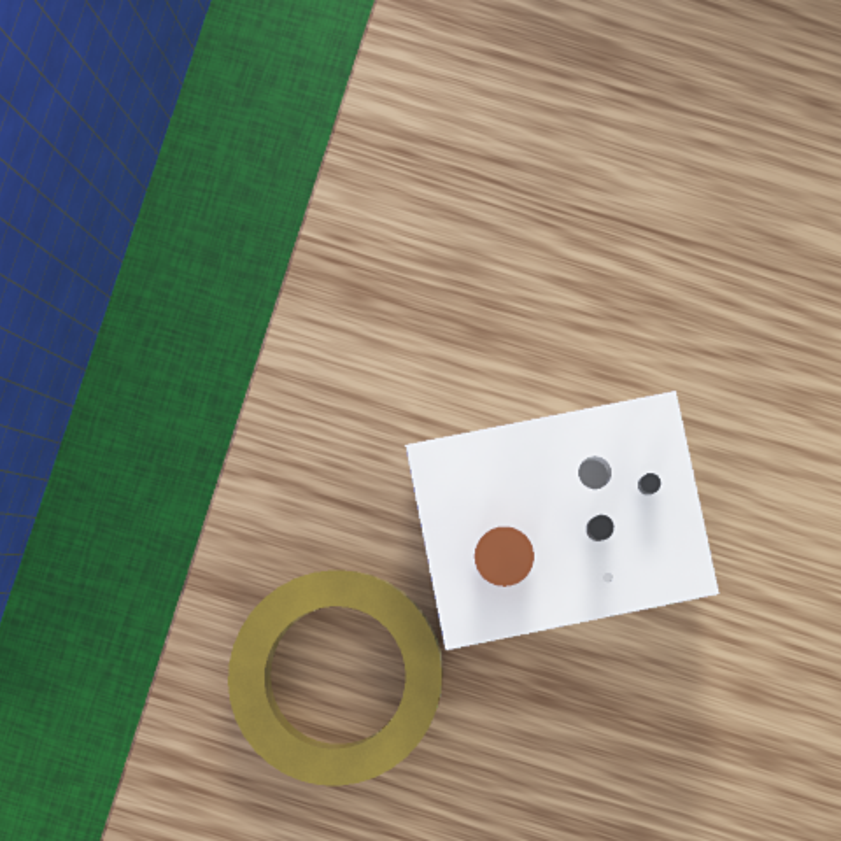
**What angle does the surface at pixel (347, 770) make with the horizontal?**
0 degrees

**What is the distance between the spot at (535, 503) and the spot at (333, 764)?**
182 mm

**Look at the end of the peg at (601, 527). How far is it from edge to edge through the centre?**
13 mm

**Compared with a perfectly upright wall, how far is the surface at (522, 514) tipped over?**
90 degrees

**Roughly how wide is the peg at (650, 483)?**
10 mm

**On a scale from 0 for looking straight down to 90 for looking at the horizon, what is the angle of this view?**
6 degrees

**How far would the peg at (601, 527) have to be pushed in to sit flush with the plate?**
27 mm

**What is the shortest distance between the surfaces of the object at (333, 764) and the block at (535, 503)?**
6 mm

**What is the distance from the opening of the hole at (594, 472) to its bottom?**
26 mm

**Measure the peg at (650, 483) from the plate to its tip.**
16 mm

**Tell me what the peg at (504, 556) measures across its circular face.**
30 mm

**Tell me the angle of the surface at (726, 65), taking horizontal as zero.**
0 degrees

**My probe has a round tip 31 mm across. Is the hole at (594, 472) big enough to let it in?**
No

